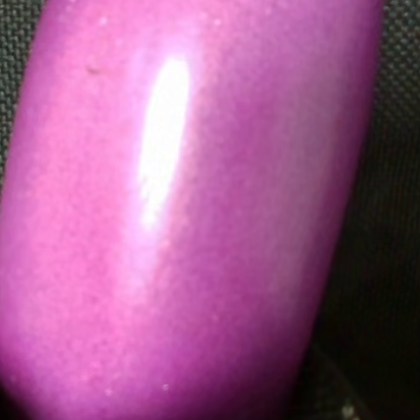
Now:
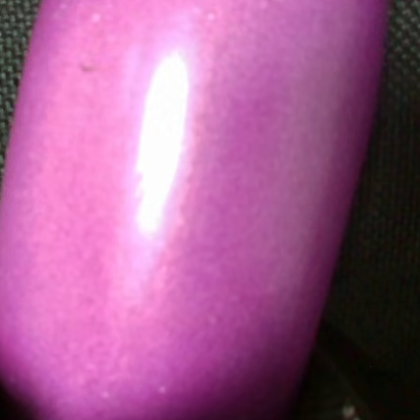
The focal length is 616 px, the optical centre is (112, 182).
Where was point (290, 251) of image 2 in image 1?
moved
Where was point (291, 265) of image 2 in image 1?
moved
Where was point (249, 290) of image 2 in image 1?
moved
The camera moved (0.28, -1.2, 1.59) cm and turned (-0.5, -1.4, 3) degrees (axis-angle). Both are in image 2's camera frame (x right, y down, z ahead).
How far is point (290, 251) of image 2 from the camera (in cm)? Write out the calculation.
In image 1: it moved, so can't triangulate
Estimated depth ≈ 7.3 cm
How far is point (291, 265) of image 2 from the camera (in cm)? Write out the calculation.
In image 1: it moved, so can't triangulate
Estimated depth ≈ 7.3 cm
